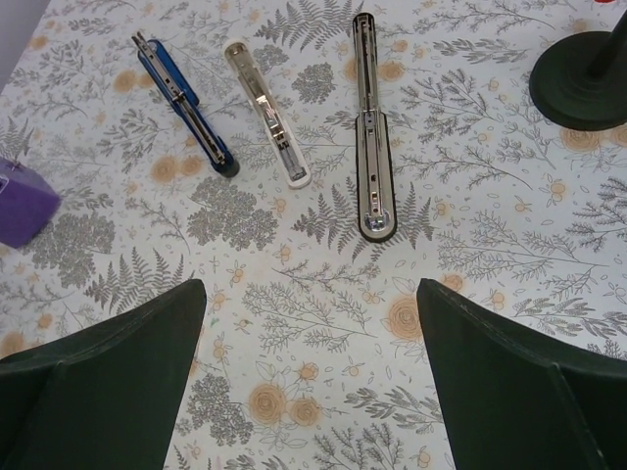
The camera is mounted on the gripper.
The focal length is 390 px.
Query: Which one is more in the foreground, the surface at x=585, y=299 or the surface at x=77, y=298?
Result: The surface at x=585, y=299
Query: Judging from the image, how far is the surface at x=459, y=434 from the surface at x=194, y=362 (centimeters)?
Result: 37.8 centimetres
Query: Which has the larger depth value, the surface at x=595, y=226 or the surface at x=459, y=434?
Result: The surface at x=595, y=226
Query: Compare the depth of the surface at x=582, y=264 and the surface at x=194, y=362. Which is farther?
Result: The surface at x=194, y=362
Query: How far into the scene is the surface at x=203, y=173, counting from the camera (centimeters)?
Result: 49.9 centimetres
